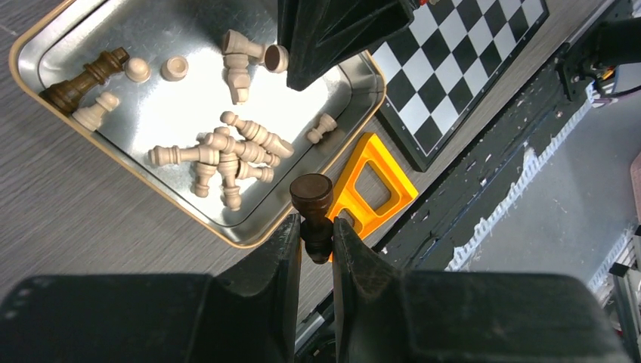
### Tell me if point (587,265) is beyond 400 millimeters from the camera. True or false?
true

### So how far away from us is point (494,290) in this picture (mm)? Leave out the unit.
33

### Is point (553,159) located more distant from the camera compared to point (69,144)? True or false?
true

